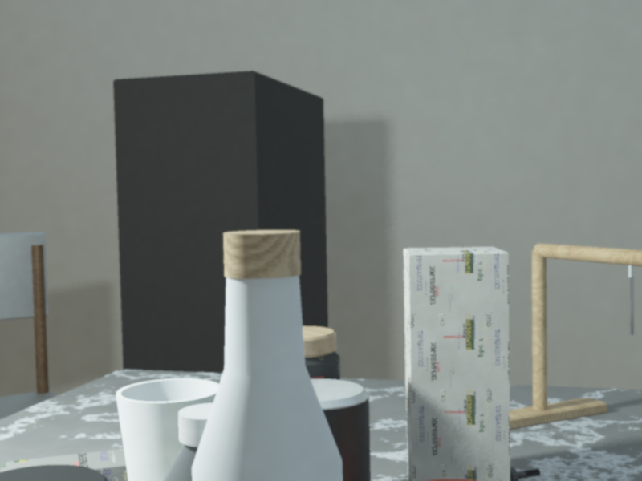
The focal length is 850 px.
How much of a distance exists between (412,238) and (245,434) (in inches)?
101.78

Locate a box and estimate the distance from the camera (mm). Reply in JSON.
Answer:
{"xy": [457, 363], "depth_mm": 659}

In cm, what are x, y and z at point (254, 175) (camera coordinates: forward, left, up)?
(169.5, 13.3, 13.1)

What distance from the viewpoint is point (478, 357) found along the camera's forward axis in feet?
2.158

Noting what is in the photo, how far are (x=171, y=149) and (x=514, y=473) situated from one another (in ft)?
3.948

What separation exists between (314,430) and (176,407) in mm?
268

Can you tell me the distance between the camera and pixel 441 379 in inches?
25.98

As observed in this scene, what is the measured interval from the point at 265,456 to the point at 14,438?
0.646 meters

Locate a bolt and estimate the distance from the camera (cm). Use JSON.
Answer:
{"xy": [523, 474], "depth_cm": 70.5}

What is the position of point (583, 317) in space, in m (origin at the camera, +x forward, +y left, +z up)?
(2.744, -0.853, -0.251)

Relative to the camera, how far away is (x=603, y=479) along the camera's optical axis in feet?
2.336

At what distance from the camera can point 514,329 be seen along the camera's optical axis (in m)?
2.806

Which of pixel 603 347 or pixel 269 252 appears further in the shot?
pixel 603 347

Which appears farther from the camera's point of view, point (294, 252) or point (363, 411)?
point (363, 411)

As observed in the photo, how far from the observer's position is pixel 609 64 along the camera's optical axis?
267.7 centimetres

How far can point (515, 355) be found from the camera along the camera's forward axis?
9.217 ft

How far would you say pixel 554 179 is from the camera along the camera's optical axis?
108.00 inches

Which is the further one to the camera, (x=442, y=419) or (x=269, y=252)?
(x=442, y=419)

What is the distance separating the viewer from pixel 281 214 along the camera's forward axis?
6.044 feet
